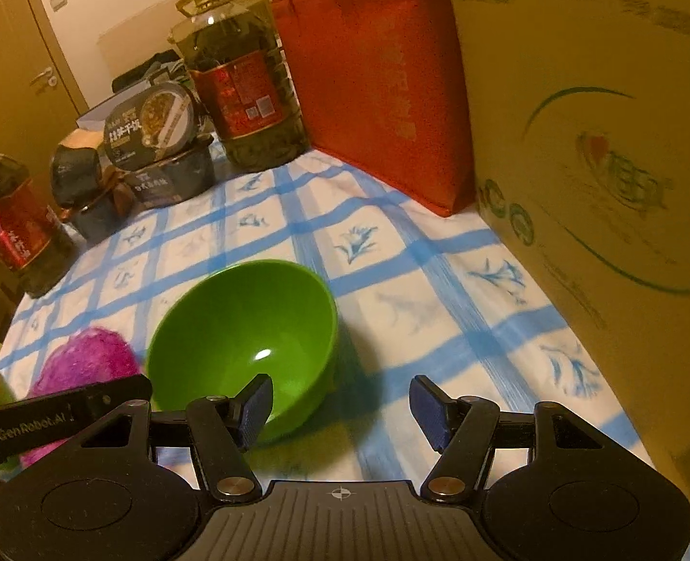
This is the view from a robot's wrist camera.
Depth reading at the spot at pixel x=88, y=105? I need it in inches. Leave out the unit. 53.6
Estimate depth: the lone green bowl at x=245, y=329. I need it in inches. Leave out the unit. 11.9
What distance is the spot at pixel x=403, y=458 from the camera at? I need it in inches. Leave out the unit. 8.8
